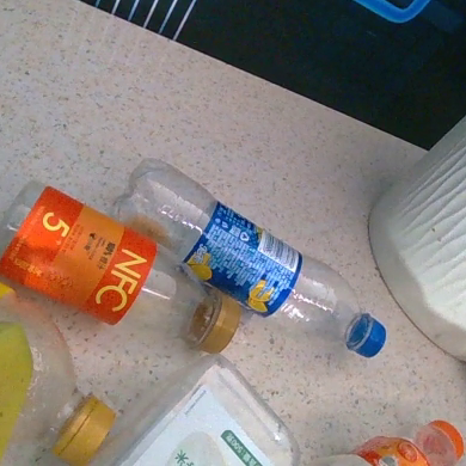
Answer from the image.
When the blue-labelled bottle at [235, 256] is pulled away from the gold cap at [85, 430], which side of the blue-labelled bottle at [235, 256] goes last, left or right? Left.
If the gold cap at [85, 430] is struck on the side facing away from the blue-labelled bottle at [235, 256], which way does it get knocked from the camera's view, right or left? Right.
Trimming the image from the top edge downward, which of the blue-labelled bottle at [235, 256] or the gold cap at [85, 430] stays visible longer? The gold cap.
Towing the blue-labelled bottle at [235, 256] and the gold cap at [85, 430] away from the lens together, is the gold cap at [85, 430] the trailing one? Yes.
